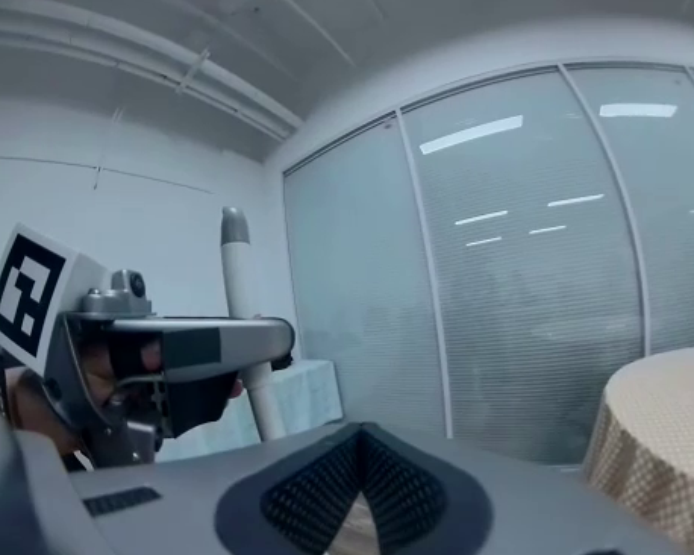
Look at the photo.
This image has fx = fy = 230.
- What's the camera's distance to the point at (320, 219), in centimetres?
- Somewhere near 168 cm.
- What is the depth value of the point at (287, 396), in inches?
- Roughly 46 in from the viewpoint.
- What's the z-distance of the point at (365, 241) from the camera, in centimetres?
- About 145 cm from the camera.
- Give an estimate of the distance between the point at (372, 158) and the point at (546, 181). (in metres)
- They're about 1.04 m apart.
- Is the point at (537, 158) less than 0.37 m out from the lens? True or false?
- False.
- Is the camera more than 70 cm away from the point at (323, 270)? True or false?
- True.
